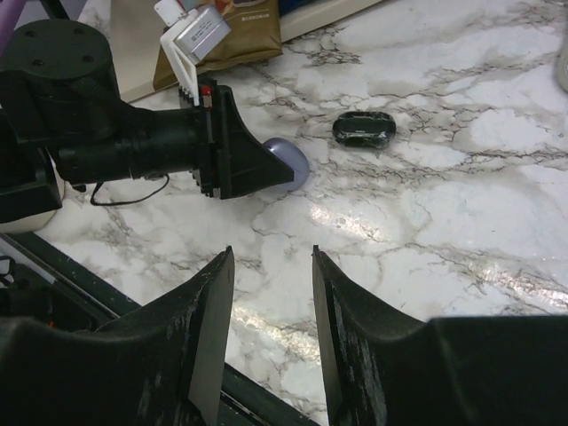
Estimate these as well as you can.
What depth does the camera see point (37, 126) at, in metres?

About 0.228 metres from the camera.

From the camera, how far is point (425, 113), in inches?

The depth is 14.3 inches.

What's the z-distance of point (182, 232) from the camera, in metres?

Point (182, 232) sits about 0.442 metres away.

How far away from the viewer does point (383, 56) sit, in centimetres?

39.5 centimetres from the camera.

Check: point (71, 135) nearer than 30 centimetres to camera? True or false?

True

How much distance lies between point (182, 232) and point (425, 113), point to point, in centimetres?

Looks like 31.6 centimetres.

